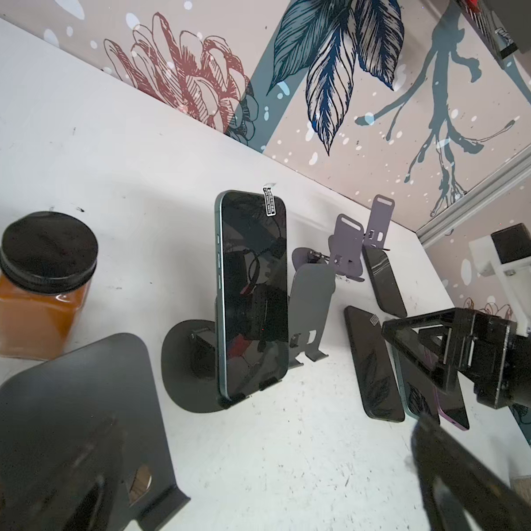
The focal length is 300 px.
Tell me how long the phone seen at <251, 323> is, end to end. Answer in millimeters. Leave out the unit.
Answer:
145
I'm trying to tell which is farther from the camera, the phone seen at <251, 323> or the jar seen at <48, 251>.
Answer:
phone
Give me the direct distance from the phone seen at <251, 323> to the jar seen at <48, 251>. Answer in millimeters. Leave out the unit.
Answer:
137
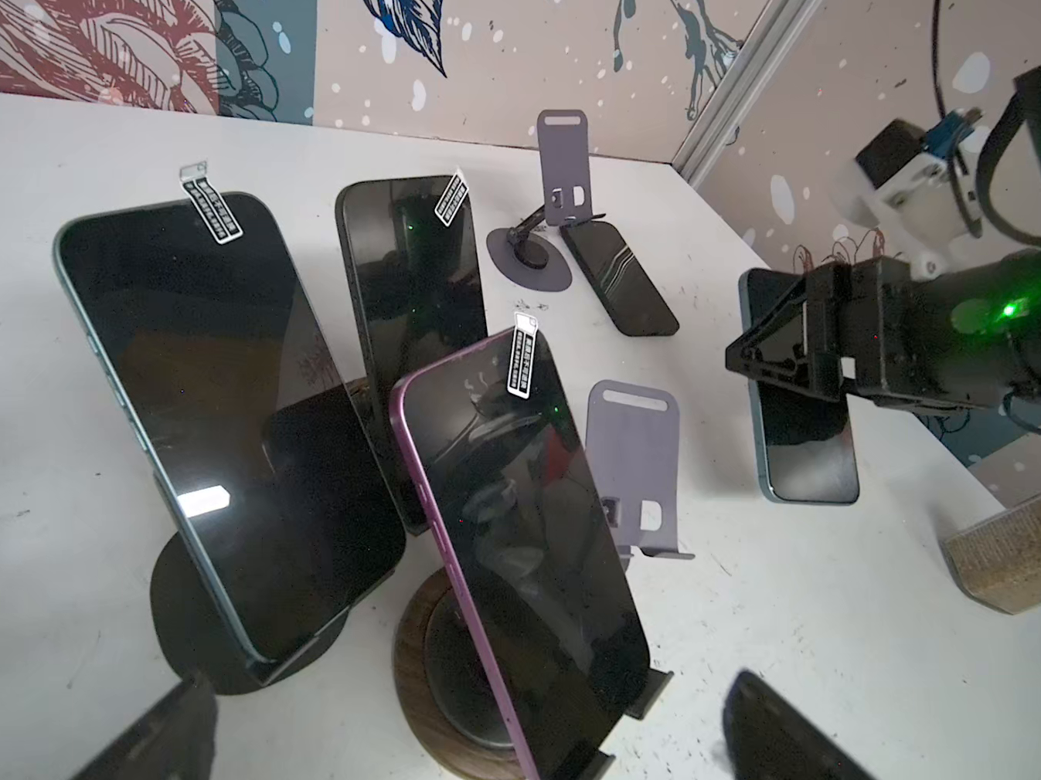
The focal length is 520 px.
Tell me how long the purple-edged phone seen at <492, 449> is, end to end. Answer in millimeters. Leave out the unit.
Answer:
145
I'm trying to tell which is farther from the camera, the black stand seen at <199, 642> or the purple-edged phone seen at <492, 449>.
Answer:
black stand
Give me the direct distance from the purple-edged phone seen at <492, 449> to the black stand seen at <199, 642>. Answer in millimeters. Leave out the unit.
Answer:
150
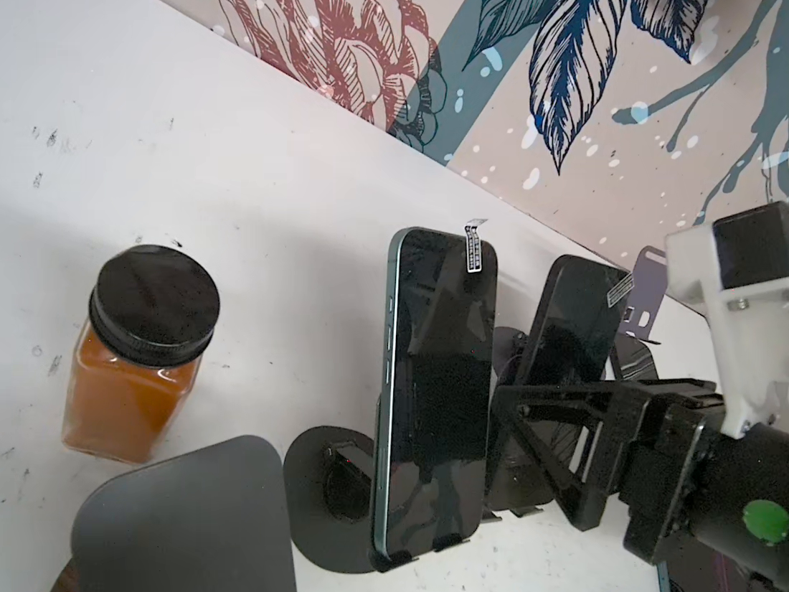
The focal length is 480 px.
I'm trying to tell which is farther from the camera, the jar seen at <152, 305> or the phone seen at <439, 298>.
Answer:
phone
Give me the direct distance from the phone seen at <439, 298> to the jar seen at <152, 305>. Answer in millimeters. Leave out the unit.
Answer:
128
